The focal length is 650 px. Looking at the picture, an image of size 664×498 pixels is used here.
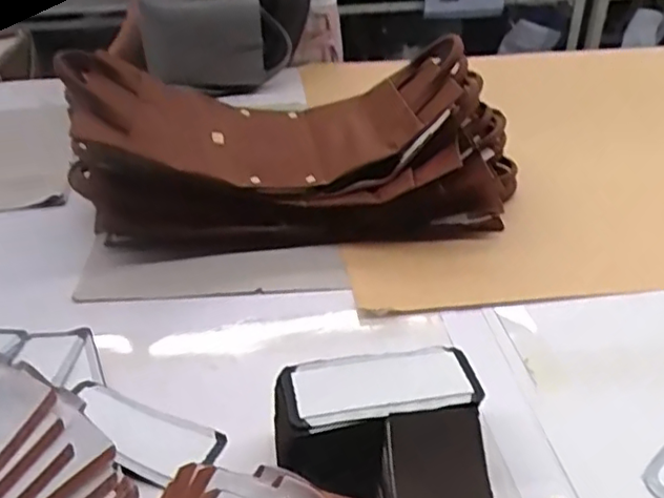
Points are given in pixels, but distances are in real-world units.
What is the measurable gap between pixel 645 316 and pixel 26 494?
2.115 ft

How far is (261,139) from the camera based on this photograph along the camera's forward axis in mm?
963

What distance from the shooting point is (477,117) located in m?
0.858

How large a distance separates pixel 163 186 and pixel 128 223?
73 millimetres

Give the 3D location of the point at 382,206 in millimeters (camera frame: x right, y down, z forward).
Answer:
(65, -54, 832)

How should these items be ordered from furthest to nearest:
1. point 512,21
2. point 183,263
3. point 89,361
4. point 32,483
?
point 512,21 → point 183,263 → point 89,361 → point 32,483

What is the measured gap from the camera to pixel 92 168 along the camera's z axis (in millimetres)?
931

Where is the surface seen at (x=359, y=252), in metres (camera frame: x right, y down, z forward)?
(0.037, 0.005, 0.869)

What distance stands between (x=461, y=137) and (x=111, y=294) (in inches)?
18.80

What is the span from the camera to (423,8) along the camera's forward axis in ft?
6.699

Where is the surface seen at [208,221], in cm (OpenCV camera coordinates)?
(-16.8, -3.8, 88.4)

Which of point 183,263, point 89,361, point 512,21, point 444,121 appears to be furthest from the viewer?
point 512,21

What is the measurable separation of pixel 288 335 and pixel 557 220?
0.400m

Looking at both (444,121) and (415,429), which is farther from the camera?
(444,121)

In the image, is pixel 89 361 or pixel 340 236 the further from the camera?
pixel 340 236

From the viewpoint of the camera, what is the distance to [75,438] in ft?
1.832

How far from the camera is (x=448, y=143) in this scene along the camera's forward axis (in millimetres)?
785

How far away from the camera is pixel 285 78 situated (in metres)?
1.299

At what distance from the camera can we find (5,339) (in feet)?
2.460

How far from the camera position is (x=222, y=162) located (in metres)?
0.999

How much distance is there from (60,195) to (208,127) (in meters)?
0.267

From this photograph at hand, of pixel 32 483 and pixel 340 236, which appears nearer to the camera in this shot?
pixel 32 483

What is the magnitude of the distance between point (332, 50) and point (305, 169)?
0.357 m
